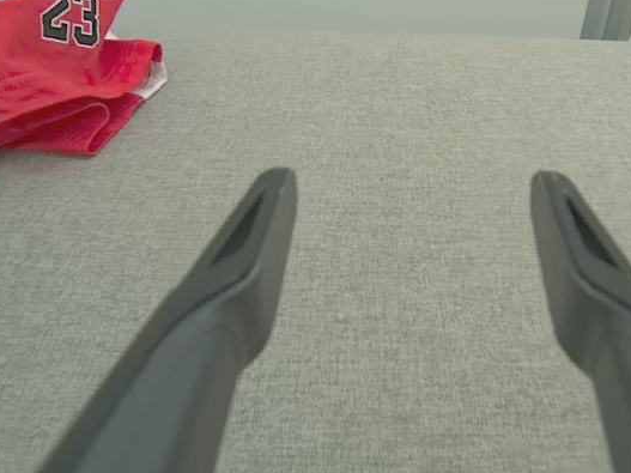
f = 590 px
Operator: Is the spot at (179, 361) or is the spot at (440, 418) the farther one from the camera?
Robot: the spot at (440, 418)
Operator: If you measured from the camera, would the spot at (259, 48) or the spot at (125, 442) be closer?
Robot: the spot at (125, 442)
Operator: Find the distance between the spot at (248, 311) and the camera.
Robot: 0.086 m
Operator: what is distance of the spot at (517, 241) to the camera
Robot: 0.251 m
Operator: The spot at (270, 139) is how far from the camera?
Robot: 0.317 m
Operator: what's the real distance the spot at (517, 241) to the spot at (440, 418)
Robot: 0.090 m
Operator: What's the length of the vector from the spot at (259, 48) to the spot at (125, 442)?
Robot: 0.384 m
